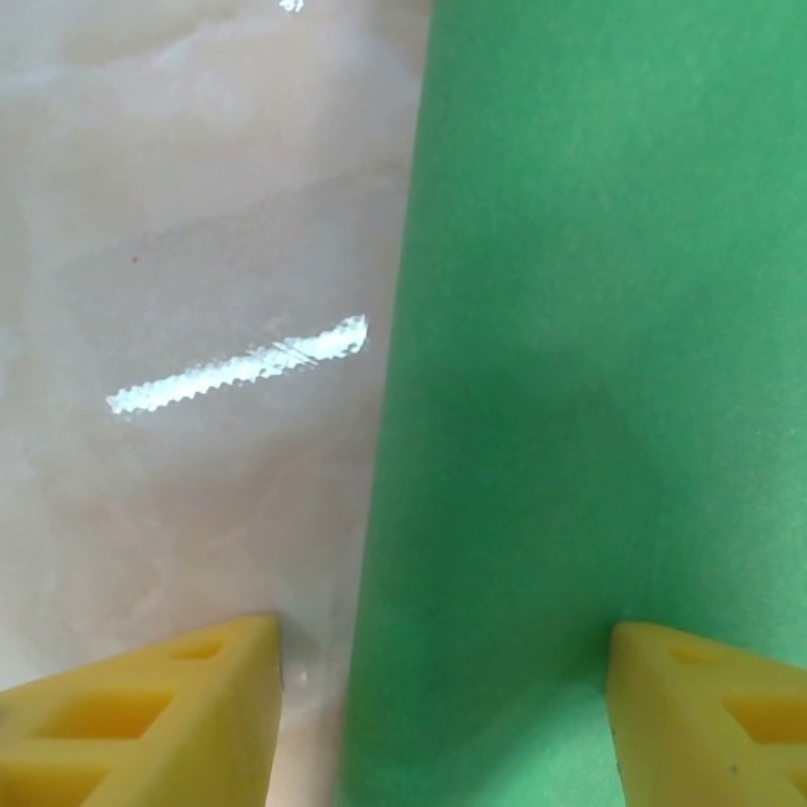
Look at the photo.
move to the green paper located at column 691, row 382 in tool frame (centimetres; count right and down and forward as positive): [3, -4, 1]
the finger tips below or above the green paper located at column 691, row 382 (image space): below
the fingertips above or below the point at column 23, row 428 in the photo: below
